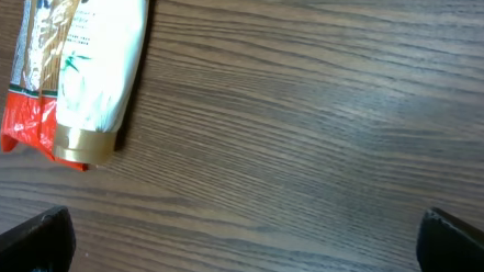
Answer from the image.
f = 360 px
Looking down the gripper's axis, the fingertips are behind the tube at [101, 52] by 8 inches.
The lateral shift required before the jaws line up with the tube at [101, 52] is 5 inches left.
